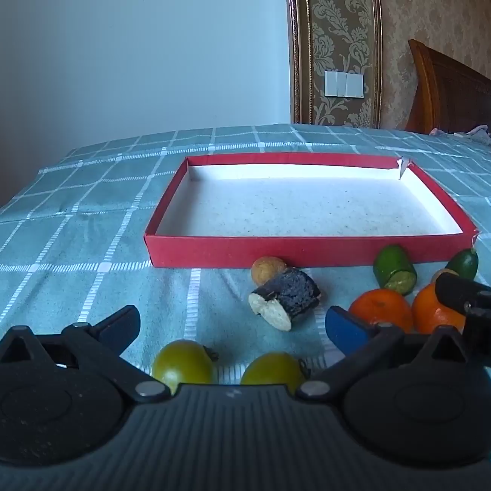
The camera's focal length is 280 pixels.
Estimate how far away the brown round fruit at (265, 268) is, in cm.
21.0
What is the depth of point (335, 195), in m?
0.321
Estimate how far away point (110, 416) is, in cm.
4.7
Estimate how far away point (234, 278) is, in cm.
22.1
